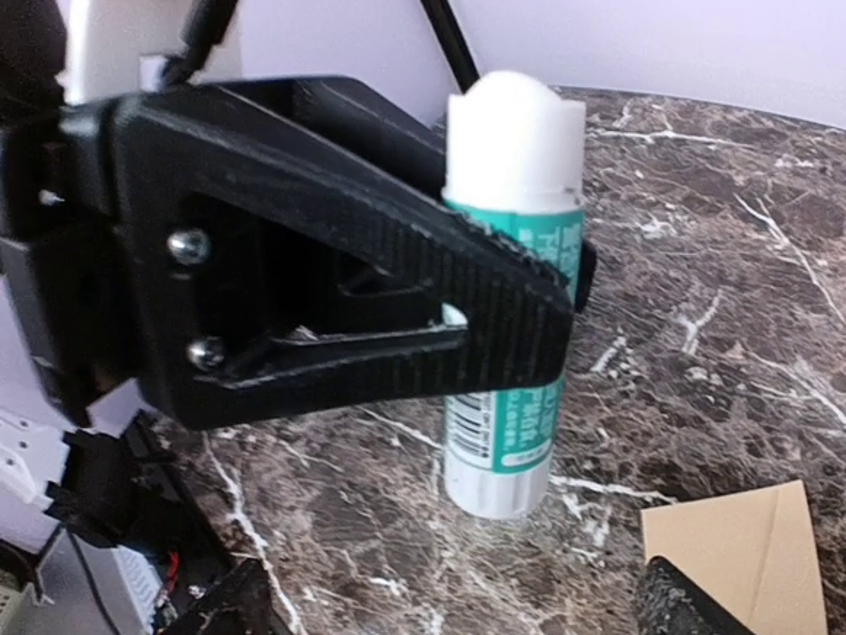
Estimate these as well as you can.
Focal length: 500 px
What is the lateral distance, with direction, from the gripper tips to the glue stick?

0.9 centimetres right

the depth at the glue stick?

6.8 centimetres

